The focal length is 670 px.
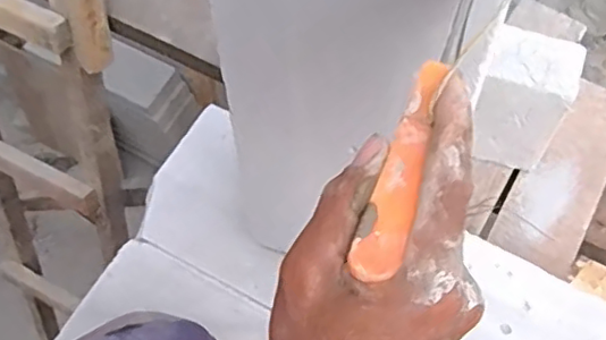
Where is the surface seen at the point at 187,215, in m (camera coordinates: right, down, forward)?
(-0.138, 0.057, 0.826)

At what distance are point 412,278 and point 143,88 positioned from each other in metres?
2.451

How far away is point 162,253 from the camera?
0.813 metres

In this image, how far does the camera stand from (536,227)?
86.6 cm

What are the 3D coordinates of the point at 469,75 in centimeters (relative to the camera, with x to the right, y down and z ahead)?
(10.8, -6.1, 43.1)

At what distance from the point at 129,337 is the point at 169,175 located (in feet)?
0.892

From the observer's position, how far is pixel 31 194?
2201 mm

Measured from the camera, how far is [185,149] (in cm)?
85.3

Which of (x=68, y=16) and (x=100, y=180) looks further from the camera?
(x=100, y=180)

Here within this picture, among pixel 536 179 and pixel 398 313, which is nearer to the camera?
pixel 398 313

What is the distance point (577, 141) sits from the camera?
0.923 meters

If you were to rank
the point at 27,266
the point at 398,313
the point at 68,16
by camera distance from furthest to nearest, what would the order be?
the point at 27,266 > the point at 68,16 > the point at 398,313

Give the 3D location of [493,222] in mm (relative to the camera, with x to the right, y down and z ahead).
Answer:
(256, 71, 876)

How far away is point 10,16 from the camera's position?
45.65 inches

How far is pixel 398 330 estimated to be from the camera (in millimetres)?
247

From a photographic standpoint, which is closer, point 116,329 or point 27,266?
point 116,329

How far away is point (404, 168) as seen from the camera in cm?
27.2

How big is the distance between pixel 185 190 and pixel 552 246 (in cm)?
47.6

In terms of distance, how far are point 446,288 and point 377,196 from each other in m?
0.047

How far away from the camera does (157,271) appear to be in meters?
0.806

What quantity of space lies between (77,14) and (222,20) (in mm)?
702

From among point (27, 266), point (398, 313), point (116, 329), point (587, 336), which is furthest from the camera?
point (27, 266)

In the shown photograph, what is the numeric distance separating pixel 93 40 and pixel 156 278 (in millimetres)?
509
